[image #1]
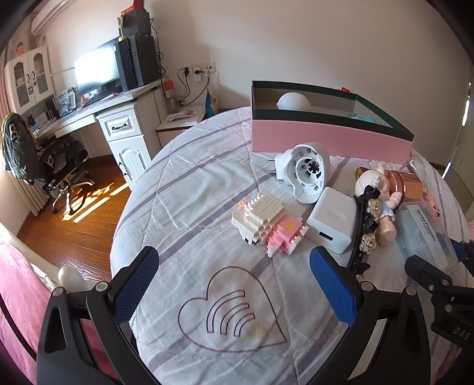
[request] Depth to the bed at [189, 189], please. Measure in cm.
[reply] 18.4 centimetres.
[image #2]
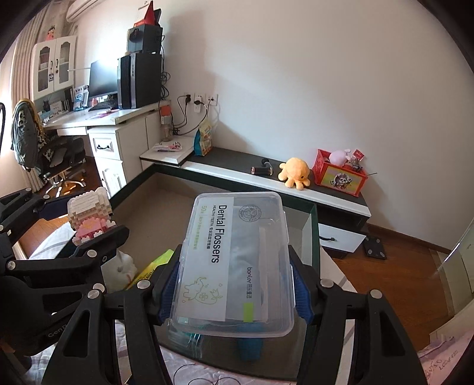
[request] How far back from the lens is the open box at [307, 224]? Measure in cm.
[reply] 25.8 centimetres.
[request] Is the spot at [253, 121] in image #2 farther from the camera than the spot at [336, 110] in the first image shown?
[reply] Yes.
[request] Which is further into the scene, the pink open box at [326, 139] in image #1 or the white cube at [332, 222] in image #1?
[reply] The pink open box.
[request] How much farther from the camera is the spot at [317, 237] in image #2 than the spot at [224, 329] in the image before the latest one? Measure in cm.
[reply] 11.4 centimetres.
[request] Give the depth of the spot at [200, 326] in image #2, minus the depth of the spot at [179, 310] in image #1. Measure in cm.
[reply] -2.9 centimetres.
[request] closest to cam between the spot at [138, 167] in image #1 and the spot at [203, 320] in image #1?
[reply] The spot at [203, 320] in image #1.
